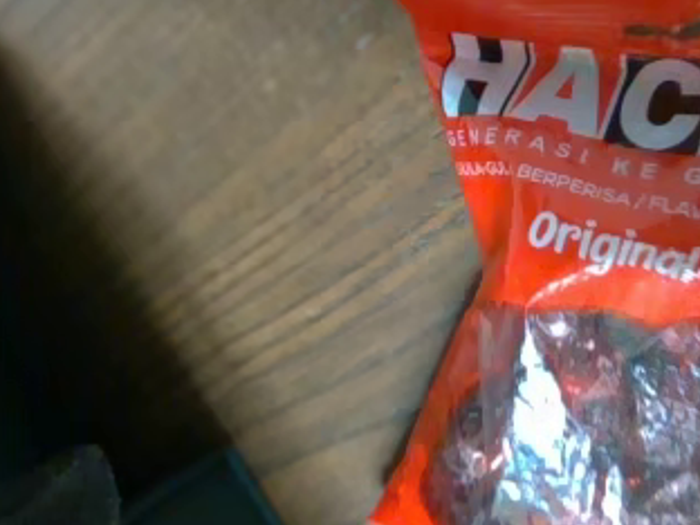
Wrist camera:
Could you estimate how far the red candy bag seen at <667, 261> is from the camera (metres)? -> 0.127 meters
Could you estimate how far the surface at <694, 458> is from the camera (metres)? -> 0.140 meters
Could you estimate how far the surface at <593, 281> is from the camera (metres)? -> 0.137 meters
Could you estimate how far the surface at <270, 286> is from the camera (metres)? -> 0.207 meters
